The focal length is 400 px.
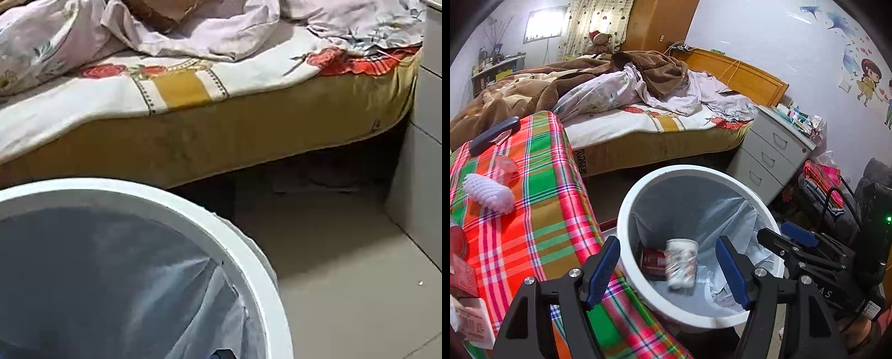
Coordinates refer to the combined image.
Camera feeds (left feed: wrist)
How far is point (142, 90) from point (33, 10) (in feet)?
0.885

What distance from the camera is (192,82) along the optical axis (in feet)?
2.240

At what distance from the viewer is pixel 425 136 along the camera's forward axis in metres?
0.836

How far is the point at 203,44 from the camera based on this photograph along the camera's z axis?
0.792m

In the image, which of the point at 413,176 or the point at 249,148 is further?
the point at 413,176

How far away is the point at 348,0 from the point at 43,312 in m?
0.999

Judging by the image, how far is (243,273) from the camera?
0.605 feet

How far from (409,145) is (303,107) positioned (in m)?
0.326

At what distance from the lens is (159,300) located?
23.4 centimetres

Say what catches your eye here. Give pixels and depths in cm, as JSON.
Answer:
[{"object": "bin", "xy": [266, 297], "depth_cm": 17.3}]

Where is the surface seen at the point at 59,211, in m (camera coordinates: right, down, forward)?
(-0.100, 0.019, 0.236)

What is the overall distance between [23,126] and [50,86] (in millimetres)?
138

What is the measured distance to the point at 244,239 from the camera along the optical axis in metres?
0.205

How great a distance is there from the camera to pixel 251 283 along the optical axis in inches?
7.07

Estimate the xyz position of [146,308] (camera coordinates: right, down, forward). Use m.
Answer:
(-0.045, 0.080, 0.238)

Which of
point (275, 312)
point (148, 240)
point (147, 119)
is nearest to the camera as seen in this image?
point (275, 312)

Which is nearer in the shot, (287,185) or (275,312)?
(275,312)

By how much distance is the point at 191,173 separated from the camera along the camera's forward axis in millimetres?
703
